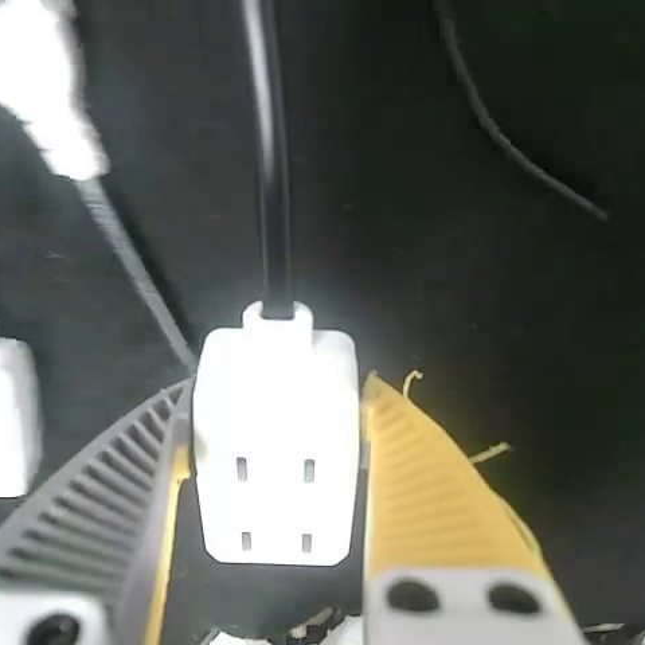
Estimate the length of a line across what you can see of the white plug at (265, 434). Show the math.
Actual size ~ 3.2 cm
Endpoints: (194, 434), (359, 434)
Size in the image = 359 - 194 = 165 px
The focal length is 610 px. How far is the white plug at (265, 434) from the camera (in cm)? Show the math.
Distance from the camera = focal length * actual size / size in the image = 610 * 3.2 / 165 = 11.8 cm
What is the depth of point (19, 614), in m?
0.070
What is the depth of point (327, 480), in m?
0.121
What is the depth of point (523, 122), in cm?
15.0
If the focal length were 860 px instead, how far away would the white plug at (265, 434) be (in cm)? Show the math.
Distance from the camera = focal length * actual size / size in the image = 860 * 3.2 / 165 = 16.7 cm
